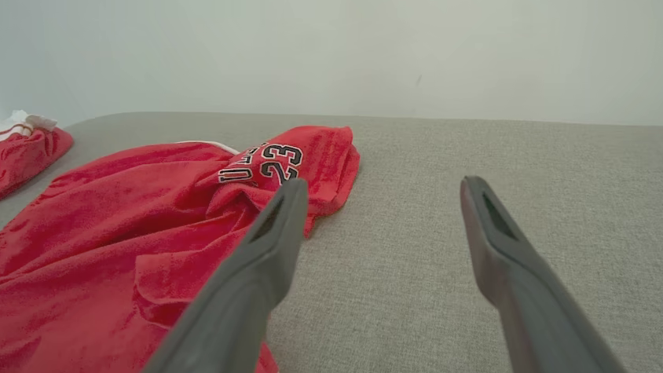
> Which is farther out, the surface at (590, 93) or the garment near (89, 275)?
surface at (590, 93)
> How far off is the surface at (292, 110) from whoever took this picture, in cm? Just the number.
75.9
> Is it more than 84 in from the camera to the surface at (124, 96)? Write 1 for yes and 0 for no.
0
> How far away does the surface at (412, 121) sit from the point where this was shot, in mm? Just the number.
472
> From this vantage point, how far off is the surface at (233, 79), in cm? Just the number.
78.1
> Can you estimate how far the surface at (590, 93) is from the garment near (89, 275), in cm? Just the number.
64.0
